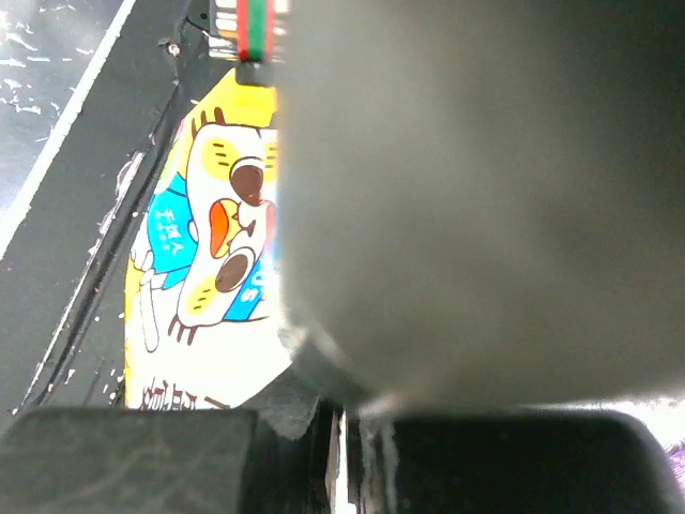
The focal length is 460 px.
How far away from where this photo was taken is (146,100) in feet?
1.301

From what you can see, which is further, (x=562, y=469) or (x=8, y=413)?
(x=8, y=413)

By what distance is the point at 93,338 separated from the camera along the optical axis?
1.219 ft

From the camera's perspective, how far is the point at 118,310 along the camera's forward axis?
379 mm

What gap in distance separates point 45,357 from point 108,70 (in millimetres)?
241

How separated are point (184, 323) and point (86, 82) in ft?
0.876

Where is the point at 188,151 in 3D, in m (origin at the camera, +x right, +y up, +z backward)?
(-0.081, 0.056, -0.244)

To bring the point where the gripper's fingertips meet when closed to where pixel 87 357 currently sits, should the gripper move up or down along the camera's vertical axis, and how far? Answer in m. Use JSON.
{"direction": "down", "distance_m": 0.060}

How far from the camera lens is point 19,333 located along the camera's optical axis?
0.356m

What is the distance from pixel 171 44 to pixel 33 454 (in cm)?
44.2

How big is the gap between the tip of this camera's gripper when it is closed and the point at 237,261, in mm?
100

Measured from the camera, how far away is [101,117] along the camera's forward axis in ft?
1.264

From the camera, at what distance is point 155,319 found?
0.824 feet

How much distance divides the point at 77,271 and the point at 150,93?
162 mm

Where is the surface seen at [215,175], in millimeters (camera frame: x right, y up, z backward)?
(-66, 42, -240)

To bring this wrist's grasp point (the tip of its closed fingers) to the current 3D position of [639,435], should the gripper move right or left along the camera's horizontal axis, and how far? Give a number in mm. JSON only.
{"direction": "right", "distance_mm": 21}

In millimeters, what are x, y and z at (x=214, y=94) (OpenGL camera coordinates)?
(-65, 82, -235)

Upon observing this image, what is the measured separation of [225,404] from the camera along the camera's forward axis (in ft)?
0.707

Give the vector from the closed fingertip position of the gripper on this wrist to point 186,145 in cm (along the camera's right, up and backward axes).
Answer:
(-8.2, 7.9, -9.6)

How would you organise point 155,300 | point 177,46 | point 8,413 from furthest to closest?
1. point 177,46
2. point 8,413
3. point 155,300

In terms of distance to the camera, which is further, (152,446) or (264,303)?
(264,303)

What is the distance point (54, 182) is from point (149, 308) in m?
0.190

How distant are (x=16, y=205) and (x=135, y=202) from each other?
87mm

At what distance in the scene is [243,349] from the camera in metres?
0.216

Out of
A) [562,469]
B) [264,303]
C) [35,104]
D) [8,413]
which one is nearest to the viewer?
[562,469]

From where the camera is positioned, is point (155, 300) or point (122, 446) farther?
point (155, 300)

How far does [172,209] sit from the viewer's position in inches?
10.18
